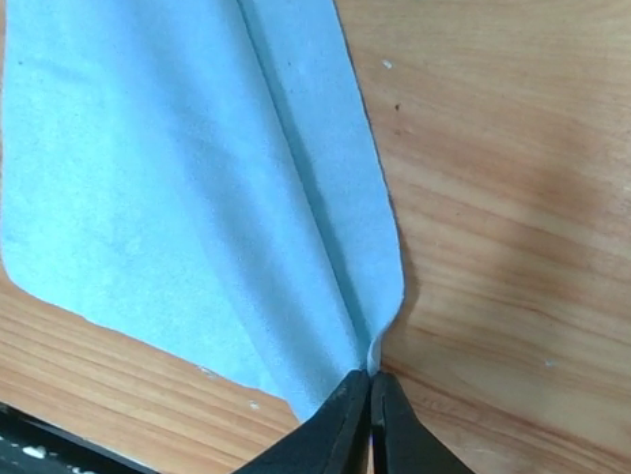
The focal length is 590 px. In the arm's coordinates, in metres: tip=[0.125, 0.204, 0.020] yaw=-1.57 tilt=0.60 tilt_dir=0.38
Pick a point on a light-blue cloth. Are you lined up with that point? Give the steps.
Light-blue cloth: pixel (197, 225)
Spot straight below the gripper: (378, 377)
Gap right in the picture ≈ -0.047 m
Gap up in the picture ≈ 0.039 m
Picture right, in the arm's axes = (cos(yaw), sin(yaw)) = (cos(-1.57), sin(-1.57)) = (0.001, -1.000)
Picture up, in the arm's axes = (-sin(yaw), cos(yaw)) = (1.000, 0.001)
Move = gap right × picture right + gap up × picture up = -0.047 × (0.001, -1.000) + 0.039 × (1.000, 0.001) = (0.039, 0.047) m
New position = tip + move = (0.125, 0.204) + (0.039, 0.047) = (0.164, 0.251) m
Length of the move = √(0.039² + 0.047²) = 0.061 m
Lined up (within 0.02 m)? 0.061 ≥ 0.02, so no
